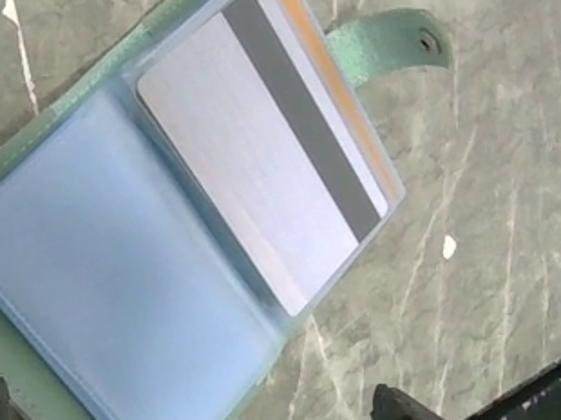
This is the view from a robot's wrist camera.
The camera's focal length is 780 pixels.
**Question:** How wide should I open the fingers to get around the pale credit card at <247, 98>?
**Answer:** 85 millimeters

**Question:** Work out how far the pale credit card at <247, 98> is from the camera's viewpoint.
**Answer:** 224 millimeters

